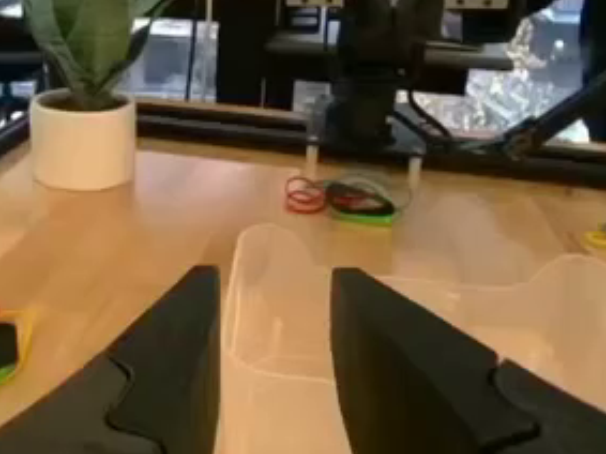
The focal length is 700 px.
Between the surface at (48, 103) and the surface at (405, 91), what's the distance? From the surface at (48, 103) to the surface at (405, 91) it is 400 mm.
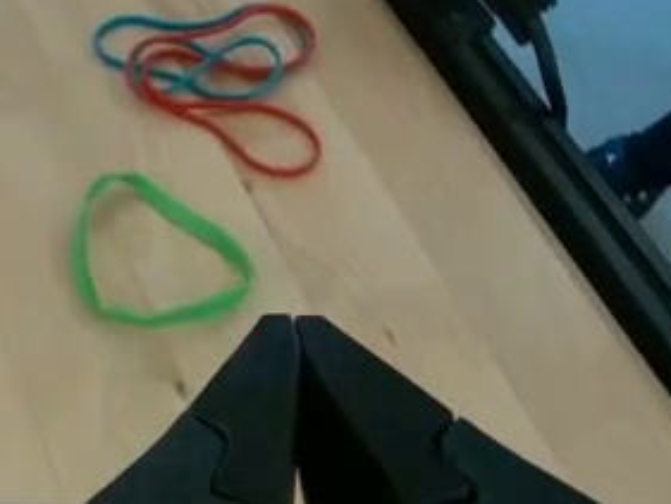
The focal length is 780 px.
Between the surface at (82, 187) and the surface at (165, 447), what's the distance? From the surface at (82, 187) to the surface at (165, 447) it is 204 mm.
